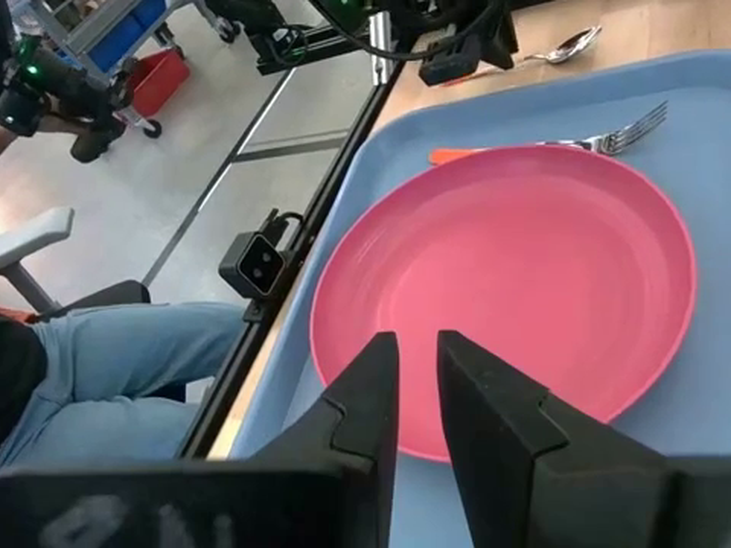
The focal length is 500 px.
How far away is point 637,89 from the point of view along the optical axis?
408mm

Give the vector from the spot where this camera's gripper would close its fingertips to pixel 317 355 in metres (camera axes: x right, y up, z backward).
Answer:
(-0.046, -0.037, -0.222)

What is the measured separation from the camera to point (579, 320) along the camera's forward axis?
0.301 m

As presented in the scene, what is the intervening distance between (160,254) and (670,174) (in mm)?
2350

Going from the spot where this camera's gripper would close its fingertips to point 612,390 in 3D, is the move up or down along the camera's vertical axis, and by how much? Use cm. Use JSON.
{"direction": "down", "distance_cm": 4.3}

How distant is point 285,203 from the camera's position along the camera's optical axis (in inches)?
85.61

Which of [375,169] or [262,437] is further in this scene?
[375,169]

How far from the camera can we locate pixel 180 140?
316.1cm

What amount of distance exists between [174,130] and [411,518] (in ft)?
11.489

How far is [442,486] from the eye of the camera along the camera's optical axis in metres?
0.281

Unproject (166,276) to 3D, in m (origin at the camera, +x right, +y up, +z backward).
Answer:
(-0.899, -0.010, -2.230)

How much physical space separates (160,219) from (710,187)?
2.635 m

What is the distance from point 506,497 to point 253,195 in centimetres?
237.4

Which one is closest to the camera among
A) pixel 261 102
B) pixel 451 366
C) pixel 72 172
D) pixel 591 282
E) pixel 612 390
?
pixel 451 366

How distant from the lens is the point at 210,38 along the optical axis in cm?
428.5

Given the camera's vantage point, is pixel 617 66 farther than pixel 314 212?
No

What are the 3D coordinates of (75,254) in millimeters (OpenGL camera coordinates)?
(-1634, 108, -2778)

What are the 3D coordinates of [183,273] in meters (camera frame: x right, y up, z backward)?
(-0.803, 0.004, -2.177)

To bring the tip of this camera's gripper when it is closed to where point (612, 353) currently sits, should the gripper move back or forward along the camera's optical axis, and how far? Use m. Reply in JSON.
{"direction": "forward", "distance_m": 0.165}

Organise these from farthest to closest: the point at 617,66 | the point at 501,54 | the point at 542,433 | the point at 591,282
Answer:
the point at 501,54 > the point at 617,66 > the point at 591,282 > the point at 542,433

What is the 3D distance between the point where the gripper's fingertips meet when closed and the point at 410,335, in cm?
24.3

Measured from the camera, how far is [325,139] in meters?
2.370

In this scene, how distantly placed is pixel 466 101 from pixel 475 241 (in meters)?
0.177

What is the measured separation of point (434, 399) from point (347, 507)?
28.3cm

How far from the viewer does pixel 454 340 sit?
9.9 cm

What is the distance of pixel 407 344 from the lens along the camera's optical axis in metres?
0.346

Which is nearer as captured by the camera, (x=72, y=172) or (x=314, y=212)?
(x=314, y=212)
